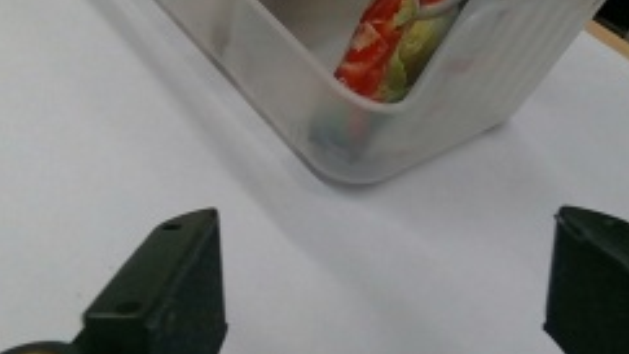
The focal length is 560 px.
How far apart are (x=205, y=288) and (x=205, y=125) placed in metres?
0.160

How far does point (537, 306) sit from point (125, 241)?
6.12 inches

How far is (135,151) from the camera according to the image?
22.3 centimetres

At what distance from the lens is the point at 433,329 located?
0.645 ft

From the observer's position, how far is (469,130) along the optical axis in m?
0.254

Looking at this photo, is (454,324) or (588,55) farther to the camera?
(588,55)

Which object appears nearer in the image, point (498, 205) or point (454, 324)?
point (454, 324)

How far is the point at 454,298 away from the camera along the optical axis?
0.208 m

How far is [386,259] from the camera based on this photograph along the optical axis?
0.698ft

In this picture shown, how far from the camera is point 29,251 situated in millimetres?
183

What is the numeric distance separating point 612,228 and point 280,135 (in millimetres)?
172

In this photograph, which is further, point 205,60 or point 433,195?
point 205,60

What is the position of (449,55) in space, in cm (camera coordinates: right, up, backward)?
(4.2, 3.8, -17.6)

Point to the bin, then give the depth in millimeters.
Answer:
[397, 117], 191 millimeters

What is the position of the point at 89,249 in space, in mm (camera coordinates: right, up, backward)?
(-75, -24, -189)

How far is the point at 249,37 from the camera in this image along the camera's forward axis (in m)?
0.226

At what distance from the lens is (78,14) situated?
27.2 centimetres

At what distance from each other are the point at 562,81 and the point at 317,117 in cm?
19.5
